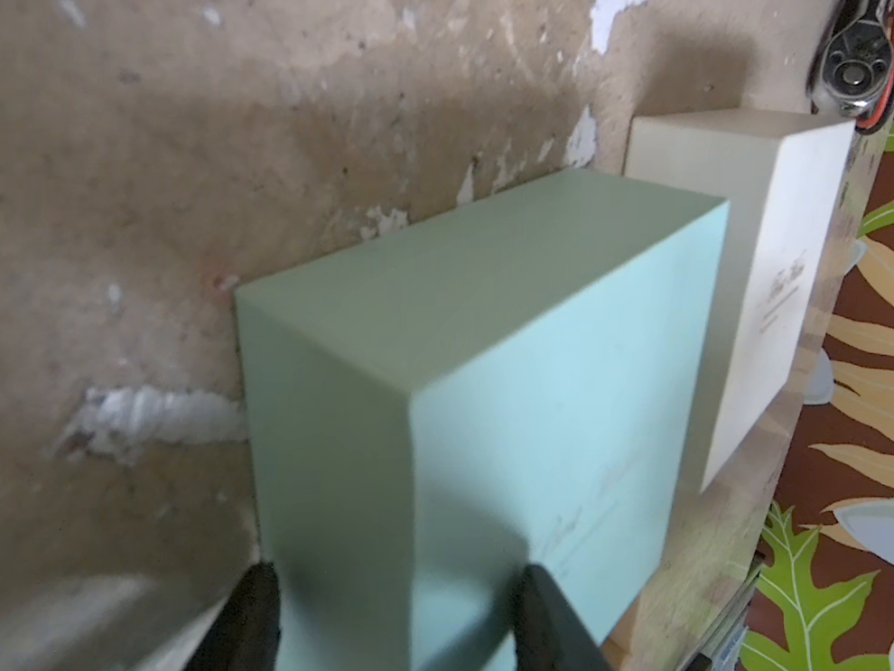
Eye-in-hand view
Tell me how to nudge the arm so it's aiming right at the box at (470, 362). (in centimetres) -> 0.8 cm to the right, then 4.8 cm up
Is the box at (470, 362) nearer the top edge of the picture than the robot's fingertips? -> yes
